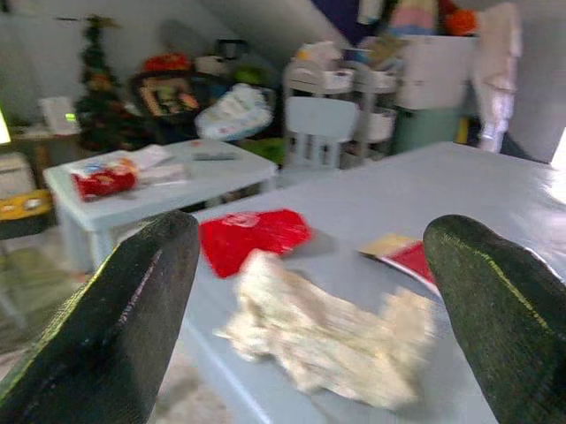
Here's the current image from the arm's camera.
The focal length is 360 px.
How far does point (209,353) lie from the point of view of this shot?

The depth is 26.5 centimetres.

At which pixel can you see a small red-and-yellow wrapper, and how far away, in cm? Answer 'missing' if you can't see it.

(410,256), 35.8 centimetres

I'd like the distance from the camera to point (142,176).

That's 121.8 centimetres.

